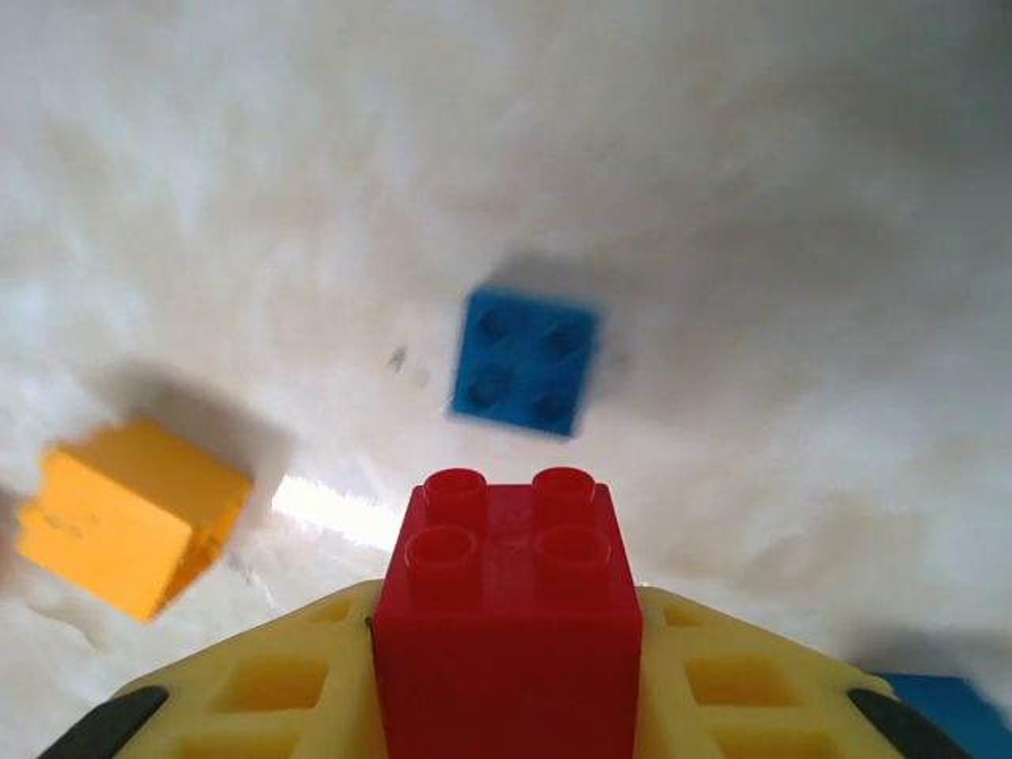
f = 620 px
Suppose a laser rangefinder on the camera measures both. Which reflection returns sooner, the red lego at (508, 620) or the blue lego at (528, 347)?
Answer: the red lego
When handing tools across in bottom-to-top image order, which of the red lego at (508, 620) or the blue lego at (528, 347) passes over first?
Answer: the red lego
